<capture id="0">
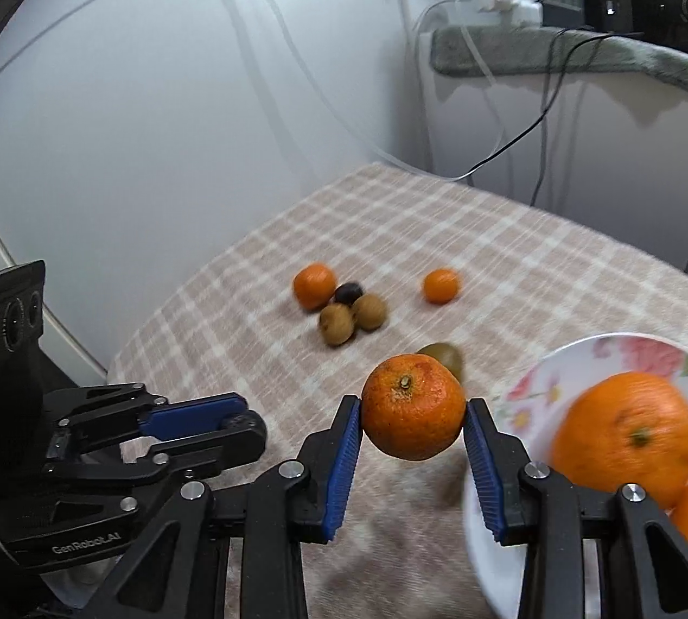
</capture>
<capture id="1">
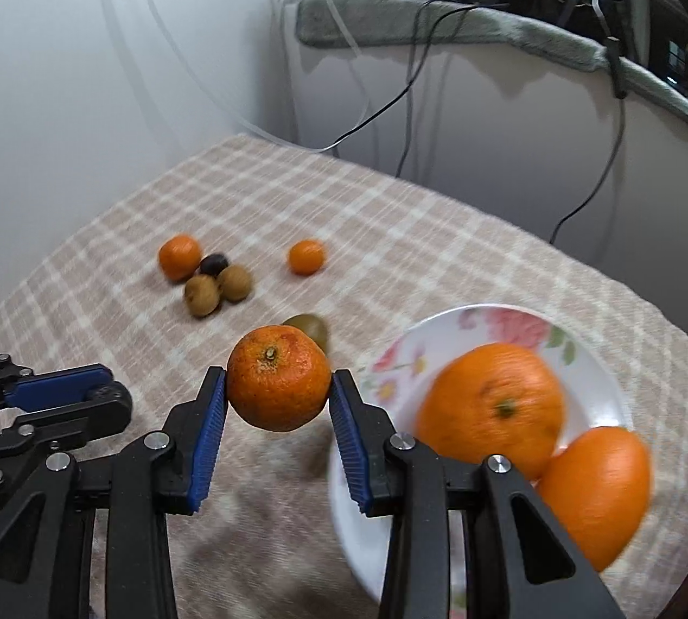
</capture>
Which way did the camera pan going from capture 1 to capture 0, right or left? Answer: left
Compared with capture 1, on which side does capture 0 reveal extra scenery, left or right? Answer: left
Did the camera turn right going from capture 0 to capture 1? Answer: yes
